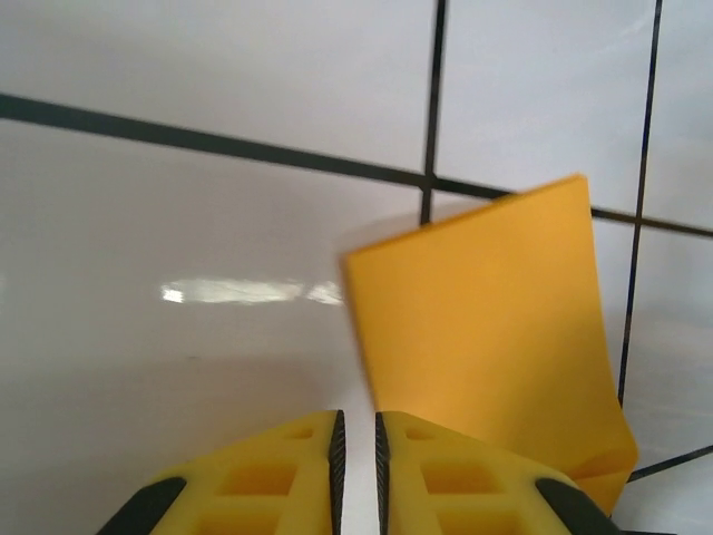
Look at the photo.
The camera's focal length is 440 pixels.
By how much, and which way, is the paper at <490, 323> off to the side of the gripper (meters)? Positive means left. -0.038
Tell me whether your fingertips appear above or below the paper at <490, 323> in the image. Below.
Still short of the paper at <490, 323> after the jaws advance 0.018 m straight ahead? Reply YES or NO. YES.
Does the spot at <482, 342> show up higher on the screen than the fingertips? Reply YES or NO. YES.
